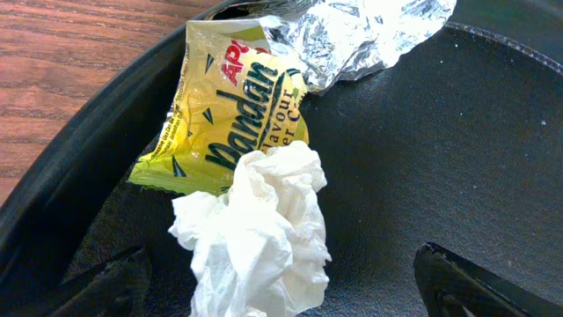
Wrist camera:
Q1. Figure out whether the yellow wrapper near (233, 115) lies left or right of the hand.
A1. left

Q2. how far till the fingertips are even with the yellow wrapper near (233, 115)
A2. about 16 mm

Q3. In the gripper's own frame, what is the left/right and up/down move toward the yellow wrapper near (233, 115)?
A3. left: 15 mm; up: 45 mm

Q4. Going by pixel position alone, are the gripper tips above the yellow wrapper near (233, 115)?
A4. no

